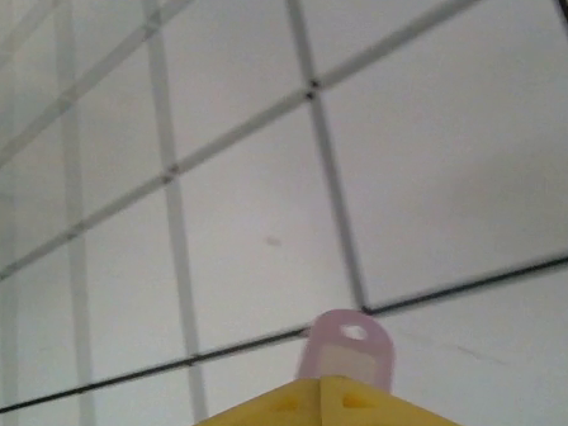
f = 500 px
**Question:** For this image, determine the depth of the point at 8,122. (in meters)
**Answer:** 0.432 meters, roughly.

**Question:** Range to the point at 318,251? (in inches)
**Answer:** I'd say 8.2 inches.

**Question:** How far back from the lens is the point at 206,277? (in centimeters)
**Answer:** Roughly 25.1 centimeters.

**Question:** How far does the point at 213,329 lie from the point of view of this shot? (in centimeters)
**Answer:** It's about 24.2 centimeters away.

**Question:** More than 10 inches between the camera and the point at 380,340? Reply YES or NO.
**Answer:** NO

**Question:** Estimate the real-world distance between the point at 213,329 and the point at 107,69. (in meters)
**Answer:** Around 0.199 meters, point to point.

